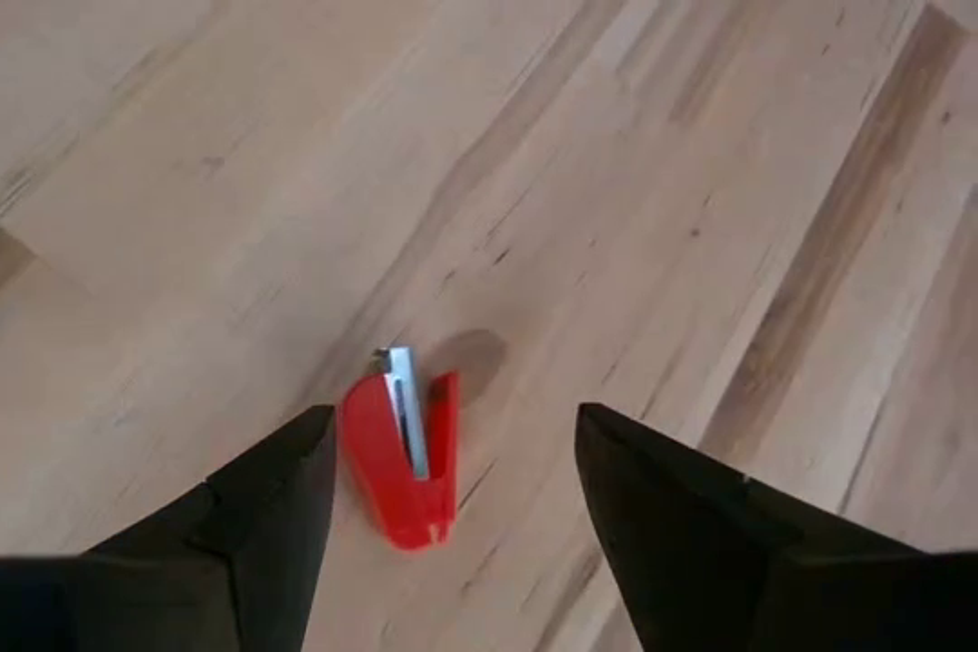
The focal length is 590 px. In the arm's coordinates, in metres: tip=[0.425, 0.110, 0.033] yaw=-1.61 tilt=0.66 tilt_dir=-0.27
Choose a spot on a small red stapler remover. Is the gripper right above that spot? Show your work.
Small red stapler remover: at (401, 453)
Where the gripper would land: (437, 443)
Offset right in the image ≈ -0.009 m
Offset up in the image ≈ -0.002 m
Image right, in the arm's axes = (cos(yaw), sin(yaw)) = (cos(-1.61), sin(-1.61)) = (-0.039, -0.999)
Image up, in the arm's axes = (-sin(yaw), cos(yaw)) = (0.999, -0.039)
Move = offset right * image right + offset up * image up = -0.009 * (-0.039, -0.999) + (-0.002) * (0.999, -0.039) = (-0.002, 0.009) m
New position = tip + move = (0.425, 0.110) + (-0.002, 0.009) = (0.423, 0.119) m
Length of the move = sqrt((-0.002)^2 + 0.009^2) = 0.009 m
Lined up (within 0.02 m)? 0.009 < 0.02, so yes
